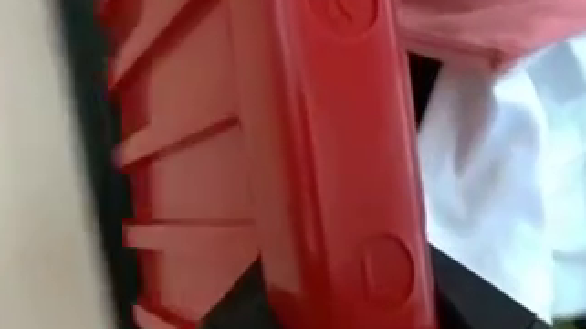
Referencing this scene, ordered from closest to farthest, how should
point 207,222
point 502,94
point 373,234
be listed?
point 373,234
point 207,222
point 502,94

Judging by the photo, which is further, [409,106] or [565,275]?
[565,275]

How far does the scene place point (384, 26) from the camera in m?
0.073

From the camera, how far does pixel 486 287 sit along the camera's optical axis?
8.6 cm

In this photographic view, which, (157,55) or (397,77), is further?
(157,55)

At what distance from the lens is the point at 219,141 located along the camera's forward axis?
0.113m

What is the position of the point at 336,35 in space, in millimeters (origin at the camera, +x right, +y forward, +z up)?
(5, 72, 15)

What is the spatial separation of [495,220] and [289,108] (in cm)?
15.8

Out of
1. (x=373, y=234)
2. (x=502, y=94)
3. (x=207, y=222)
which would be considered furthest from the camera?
(x=502, y=94)

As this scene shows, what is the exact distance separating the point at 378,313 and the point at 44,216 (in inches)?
9.43

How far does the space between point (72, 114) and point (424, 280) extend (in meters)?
0.246

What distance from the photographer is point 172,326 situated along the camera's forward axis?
156 millimetres

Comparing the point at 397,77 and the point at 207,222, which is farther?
the point at 207,222

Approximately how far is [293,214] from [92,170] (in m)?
0.234

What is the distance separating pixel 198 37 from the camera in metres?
0.120

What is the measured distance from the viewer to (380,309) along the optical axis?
70mm

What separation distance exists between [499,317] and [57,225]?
0.242 metres

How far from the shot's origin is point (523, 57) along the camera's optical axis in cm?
19.1

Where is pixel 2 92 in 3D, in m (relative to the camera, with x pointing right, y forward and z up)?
(-0.134, 0.273, 0.033)

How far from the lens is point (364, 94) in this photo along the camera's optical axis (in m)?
0.072

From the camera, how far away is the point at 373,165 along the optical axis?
0.072 m

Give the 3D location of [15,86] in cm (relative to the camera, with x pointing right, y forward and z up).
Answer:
(-12.9, 27.6, 3.6)

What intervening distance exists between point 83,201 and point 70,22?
0.086 metres
